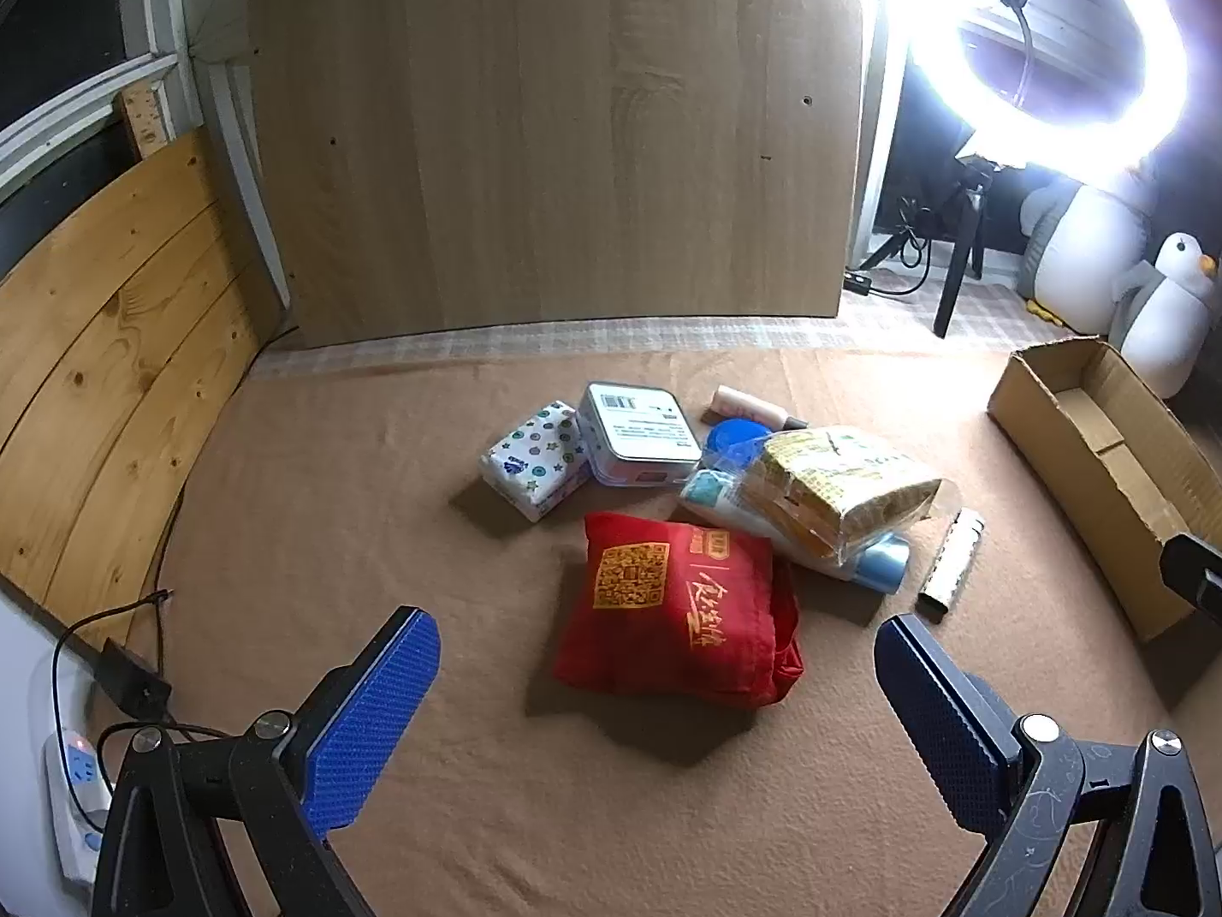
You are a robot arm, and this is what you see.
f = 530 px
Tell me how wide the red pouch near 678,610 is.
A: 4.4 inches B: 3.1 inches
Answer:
A: 4.4 inches
